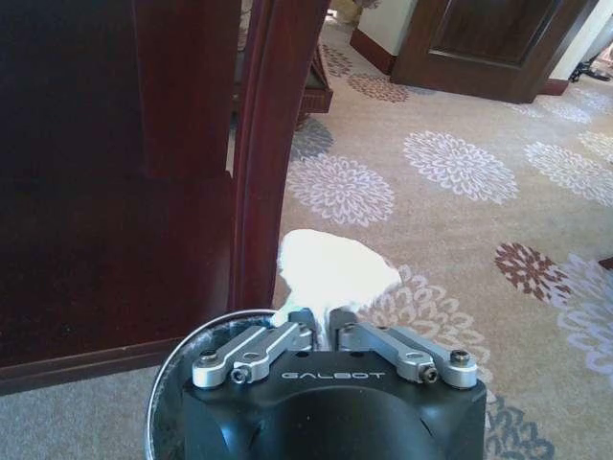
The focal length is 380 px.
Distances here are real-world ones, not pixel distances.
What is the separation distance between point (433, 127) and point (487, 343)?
966 millimetres

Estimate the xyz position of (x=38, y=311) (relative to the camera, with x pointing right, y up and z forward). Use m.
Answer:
(-0.392, -0.118, 0.552)

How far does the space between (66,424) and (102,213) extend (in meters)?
0.359

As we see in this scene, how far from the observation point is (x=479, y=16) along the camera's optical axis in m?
1.647

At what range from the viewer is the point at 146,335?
1.910 feet

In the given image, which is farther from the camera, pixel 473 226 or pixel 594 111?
pixel 594 111

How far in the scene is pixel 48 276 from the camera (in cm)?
58.9

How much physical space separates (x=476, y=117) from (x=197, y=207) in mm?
1421

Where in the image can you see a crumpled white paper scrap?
[335, 269]

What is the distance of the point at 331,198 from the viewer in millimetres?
1001

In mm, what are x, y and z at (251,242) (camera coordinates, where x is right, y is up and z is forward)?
(-72, -15, 531)

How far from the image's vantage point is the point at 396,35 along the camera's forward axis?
1.708 metres

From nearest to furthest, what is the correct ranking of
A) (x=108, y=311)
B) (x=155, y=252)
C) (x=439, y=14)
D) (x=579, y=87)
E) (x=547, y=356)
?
1. (x=108, y=311)
2. (x=155, y=252)
3. (x=547, y=356)
4. (x=439, y=14)
5. (x=579, y=87)

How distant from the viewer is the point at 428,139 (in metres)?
1.401

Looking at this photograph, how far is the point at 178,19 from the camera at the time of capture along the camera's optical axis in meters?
0.647

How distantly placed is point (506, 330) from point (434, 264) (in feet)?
0.679

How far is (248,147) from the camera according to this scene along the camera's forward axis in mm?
442

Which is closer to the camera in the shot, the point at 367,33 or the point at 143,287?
the point at 143,287
